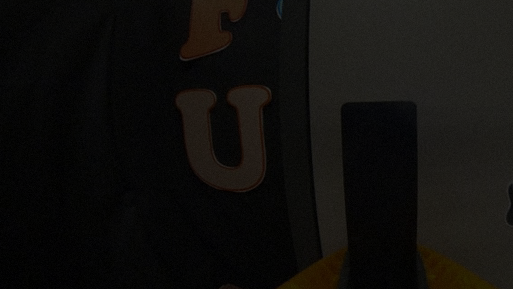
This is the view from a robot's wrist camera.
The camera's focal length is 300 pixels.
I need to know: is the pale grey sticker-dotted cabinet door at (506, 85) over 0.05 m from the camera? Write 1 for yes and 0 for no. 1
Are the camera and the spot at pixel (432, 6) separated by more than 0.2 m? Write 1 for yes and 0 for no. 0
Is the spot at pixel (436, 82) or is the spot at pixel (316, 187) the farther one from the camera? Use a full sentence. Comparing the spot at pixel (436, 82) with the spot at pixel (316, 187), the object at greater depth is the spot at pixel (316, 187).
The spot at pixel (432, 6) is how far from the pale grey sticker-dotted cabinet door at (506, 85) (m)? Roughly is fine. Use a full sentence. distance from the pale grey sticker-dotted cabinet door at (506, 85) to the spot at pixel (432, 6) is roughly 0.06 m
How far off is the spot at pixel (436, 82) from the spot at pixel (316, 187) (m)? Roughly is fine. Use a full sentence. The spot at pixel (316, 187) and the spot at pixel (436, 82) sit about 0.09 m from each other.
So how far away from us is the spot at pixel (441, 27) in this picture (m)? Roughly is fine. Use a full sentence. Judging by eye, the spot at pixel (441, 27) is 0.12 m from the camera.
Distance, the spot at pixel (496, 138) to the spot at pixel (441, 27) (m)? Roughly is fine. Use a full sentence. The estimated distance from the spot at pixel (441, 27) to the spot at pixel (496, 138) is 0.08 m.
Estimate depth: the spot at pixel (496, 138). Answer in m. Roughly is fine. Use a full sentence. Relative to the camera, the spot at pixel (496, 138) sits at a depth of 0.12 m.
